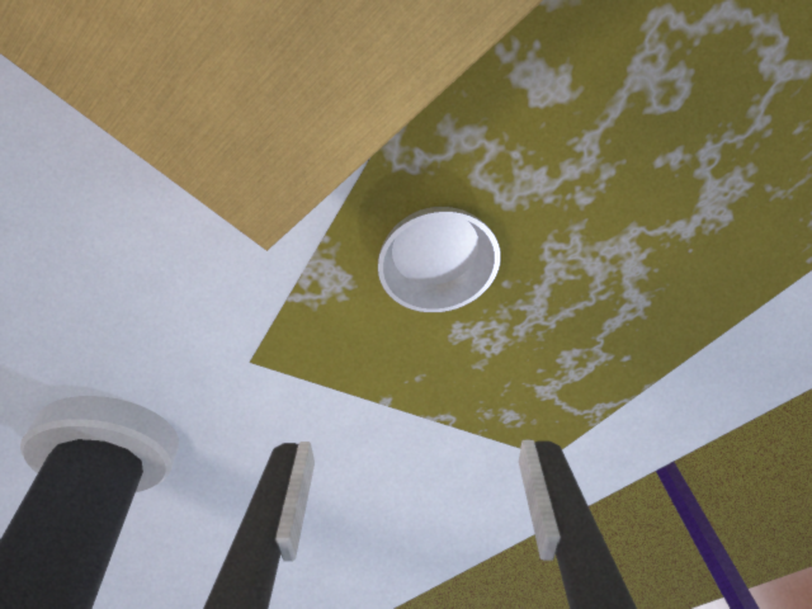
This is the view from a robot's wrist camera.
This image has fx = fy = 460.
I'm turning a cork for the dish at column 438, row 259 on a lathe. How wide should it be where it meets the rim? 55 mm.
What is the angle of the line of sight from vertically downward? 41°.
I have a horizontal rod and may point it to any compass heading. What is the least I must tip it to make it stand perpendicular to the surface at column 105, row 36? 90°.
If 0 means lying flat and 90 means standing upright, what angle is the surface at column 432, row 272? 0°.
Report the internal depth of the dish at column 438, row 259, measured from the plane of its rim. 14 mm.
